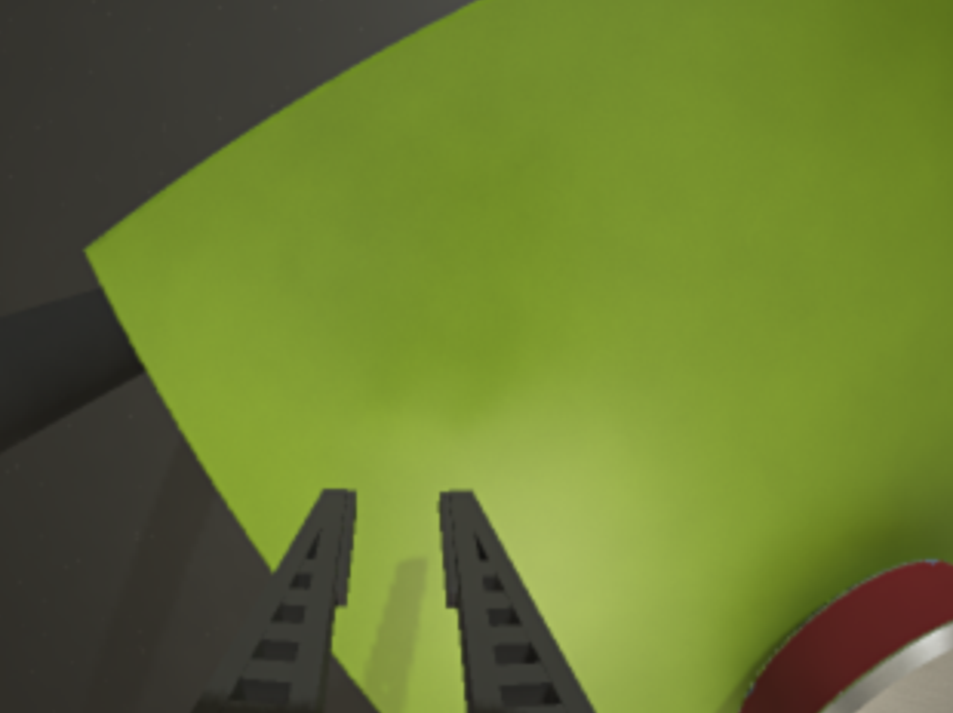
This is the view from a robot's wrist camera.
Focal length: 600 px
Aligning the TCP with the can at pixel (x=874, y=699) requires a shift to the right.
The sideways correction needed to align the end effector with pixel (x=625, y=278) is 1.7 inches right.
I can touch pixel (x=293, y=348) with my fingertips by moving 0.9 inches left, 0.8 inches up and 1.0 inches forward.
Going by the hand-eye camera, the hand must shift toward the can at pixel (x=874, y=699) down.
The gripper-frame vertical offset from the gripper line to pixel (x=625, y=278) comes out to 1.4 inches up.
The can at pixel (x=874, y=699) sits 3.4 inches from the camera.
